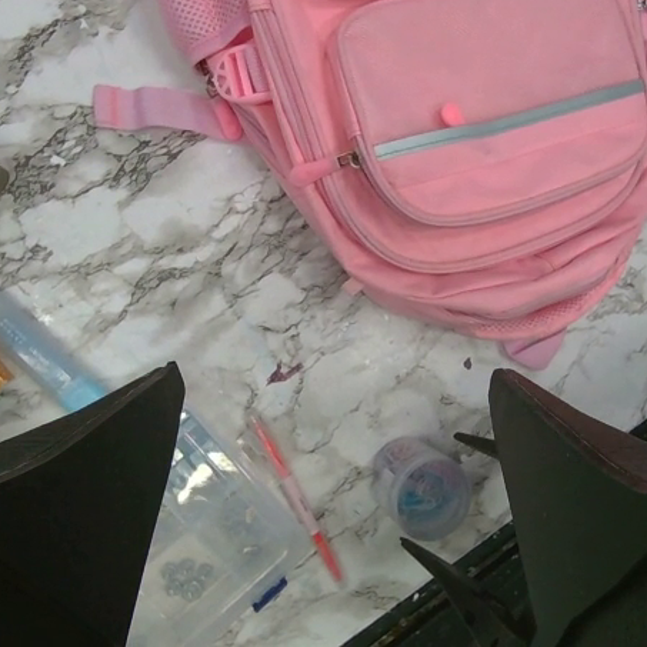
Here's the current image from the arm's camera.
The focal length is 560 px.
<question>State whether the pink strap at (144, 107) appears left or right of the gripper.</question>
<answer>left</answer>
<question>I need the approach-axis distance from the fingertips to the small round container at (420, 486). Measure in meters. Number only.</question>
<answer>0.072</answer>
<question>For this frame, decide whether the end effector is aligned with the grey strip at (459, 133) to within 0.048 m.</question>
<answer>Nope</answer>
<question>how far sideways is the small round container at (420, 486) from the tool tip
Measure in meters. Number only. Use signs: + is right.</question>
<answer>+0.048</answer>
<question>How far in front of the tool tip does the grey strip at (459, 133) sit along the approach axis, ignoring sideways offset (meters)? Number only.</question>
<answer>0.227</answer>
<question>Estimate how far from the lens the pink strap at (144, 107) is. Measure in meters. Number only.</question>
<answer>0.354</answer>
